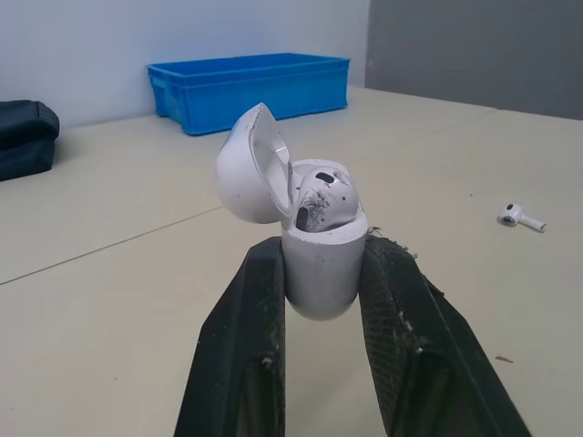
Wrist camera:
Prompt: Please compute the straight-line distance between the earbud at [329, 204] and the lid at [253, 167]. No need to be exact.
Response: Approximately 2 centimetres

